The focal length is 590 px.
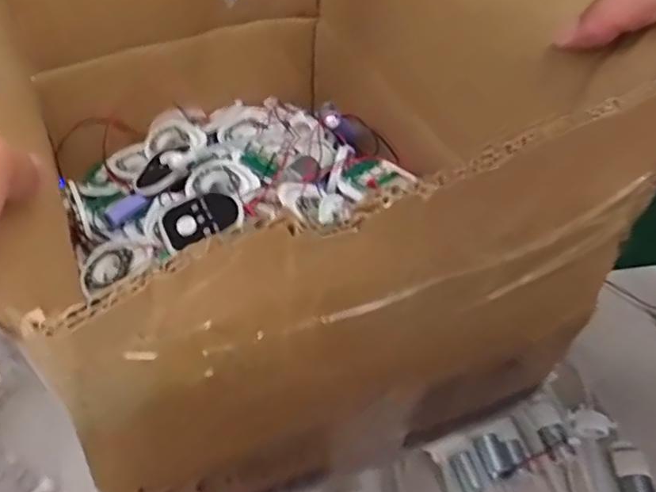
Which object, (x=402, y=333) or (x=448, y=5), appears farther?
(x=448, y=5)

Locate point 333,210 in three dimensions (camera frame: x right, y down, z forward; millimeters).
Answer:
(2, -26, 412)

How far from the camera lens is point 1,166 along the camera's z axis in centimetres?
16.7

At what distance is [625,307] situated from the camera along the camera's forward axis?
0.719 m

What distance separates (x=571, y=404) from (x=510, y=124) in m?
0.335

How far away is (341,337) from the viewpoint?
0.241m

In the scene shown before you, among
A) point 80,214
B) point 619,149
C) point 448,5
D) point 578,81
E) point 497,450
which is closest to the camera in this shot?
point 619,149

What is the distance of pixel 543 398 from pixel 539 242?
0.406 m

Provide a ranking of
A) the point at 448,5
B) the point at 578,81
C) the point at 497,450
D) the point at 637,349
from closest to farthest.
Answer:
the point at 578,81 < the point at 448,5 < the point at 497,450 < the point at 637,349

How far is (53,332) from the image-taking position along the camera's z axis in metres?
0.148

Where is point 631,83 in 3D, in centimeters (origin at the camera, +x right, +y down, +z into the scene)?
(14.8, -8.2, 31.2)

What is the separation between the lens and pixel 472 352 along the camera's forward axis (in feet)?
1.021

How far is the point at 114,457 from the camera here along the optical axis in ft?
0.799

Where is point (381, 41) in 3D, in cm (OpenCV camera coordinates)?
(4.0, -15.8, 45.1)

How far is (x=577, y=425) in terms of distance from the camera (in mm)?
621

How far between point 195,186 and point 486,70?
0.218 m

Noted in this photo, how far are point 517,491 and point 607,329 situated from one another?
215 mm

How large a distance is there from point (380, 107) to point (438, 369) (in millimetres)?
259

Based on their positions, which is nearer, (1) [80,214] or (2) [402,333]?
(2) [402,333]

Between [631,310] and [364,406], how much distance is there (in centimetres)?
52.3

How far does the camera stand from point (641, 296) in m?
0.726

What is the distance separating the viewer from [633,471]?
602mm

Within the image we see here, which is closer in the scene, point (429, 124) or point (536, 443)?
point (429, 124)
